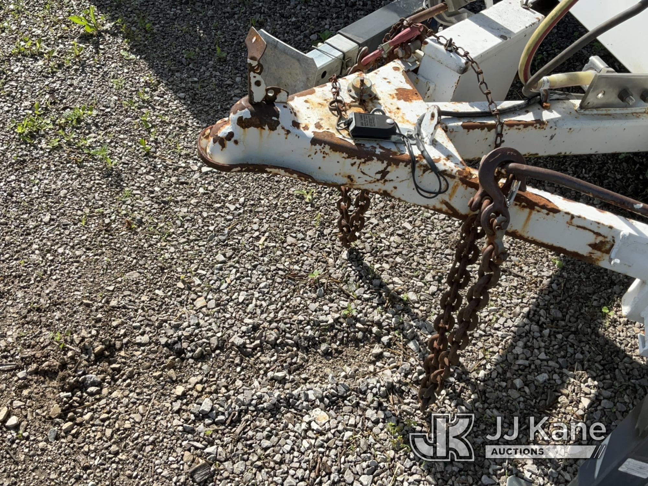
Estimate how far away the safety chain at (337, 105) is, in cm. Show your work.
Edges: (330, 77), (343, 129)
Real size ≈ 19.7 cm
Size in the image = √((343 − 330)² + (129 − 77)²) = 54 px
Focal length ≈ 590 px
Depth = focal length × real size ÷ size in the image = 590 × 19.7 ÷ 54 = 215.2 cm
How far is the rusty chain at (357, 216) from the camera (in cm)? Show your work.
Edges: (349, 189), (341, 243)
Real size ≈ 30.2 cm
Size in the image = √((349 − 341)² + (243 − 189)²) = 55 px
Depth = focal length × real size ÷ size in the image = 590 × 30.2 ÷ 55 = 324.0 cm
